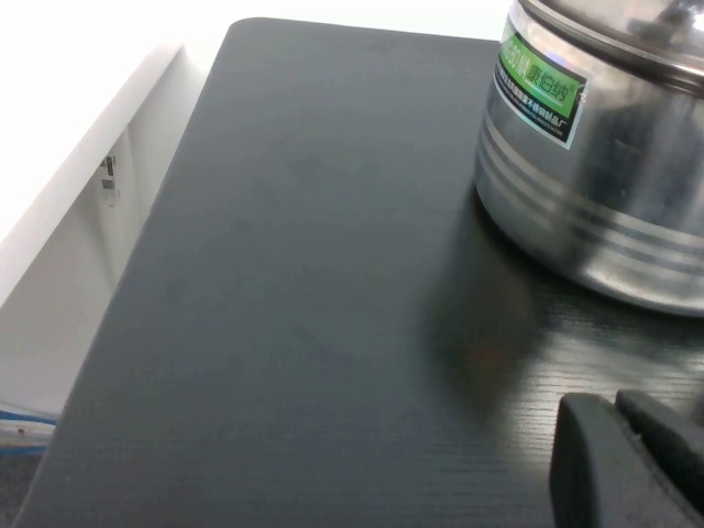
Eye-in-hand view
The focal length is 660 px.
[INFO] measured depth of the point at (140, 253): 33.1 cm
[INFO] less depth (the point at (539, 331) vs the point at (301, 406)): The point at (301, 406)
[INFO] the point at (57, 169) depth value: 44.5 cm
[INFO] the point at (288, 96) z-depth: 47.6 cm
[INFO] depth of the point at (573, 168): 30.5 cm
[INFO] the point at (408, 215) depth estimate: 37.4 cm
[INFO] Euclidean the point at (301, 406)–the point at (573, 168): 16.3 cm
